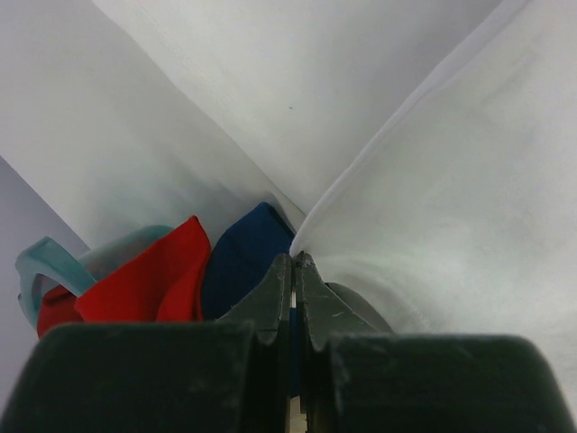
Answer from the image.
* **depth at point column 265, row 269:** 0.186 meters
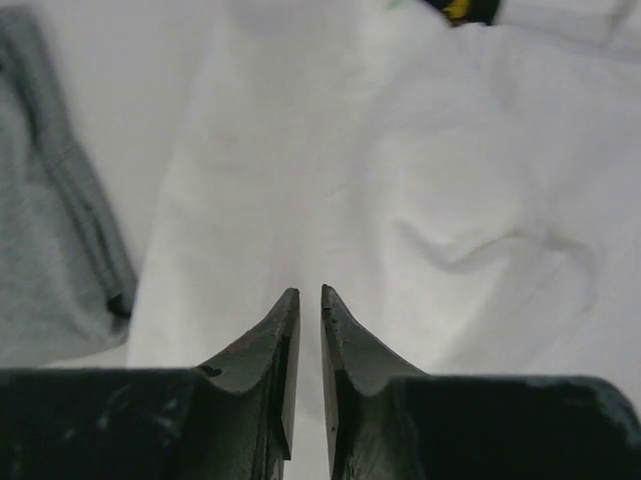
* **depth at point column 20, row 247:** 0.249 meters
